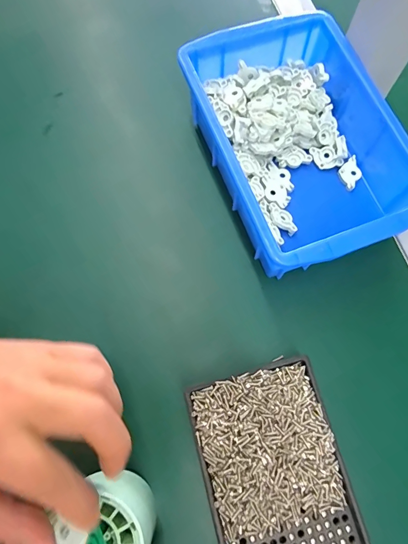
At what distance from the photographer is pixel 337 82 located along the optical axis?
312mm

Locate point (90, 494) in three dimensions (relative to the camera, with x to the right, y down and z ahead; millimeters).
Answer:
(-55, 110, 175)

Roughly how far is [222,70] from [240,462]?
0.996 ft

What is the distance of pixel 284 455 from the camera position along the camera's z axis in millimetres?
220

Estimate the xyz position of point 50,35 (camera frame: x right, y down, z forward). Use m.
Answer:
(-0.152, -0.237, 0.371)

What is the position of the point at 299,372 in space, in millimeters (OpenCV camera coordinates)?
(67, 70, 240)

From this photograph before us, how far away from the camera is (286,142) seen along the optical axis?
0.982ft

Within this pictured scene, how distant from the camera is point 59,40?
372 mm

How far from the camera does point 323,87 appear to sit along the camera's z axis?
1.045 feet

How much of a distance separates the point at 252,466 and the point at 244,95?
28.1cm

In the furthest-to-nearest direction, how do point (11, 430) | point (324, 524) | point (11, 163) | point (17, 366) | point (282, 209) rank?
1. point (11, 163)
2. point (282, 209)
3. point (324, 524)
4. point (17, 366)
5. point (11, 430)

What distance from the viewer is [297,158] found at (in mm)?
307

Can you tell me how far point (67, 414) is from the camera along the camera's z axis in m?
0.17

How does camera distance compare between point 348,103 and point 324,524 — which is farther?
point 348,103

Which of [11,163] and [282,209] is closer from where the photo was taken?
[282,209]

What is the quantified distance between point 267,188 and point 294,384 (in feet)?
0.52

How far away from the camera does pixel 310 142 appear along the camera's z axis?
1.008 ft

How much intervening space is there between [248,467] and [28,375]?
0.14 metres

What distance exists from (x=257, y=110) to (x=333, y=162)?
0.08m

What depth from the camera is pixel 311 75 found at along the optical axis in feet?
1.05

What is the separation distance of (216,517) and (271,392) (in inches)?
3.24

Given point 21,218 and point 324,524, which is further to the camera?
point 21,218

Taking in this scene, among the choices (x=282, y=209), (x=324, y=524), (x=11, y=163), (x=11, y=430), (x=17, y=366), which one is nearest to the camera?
(x=11, y=430)
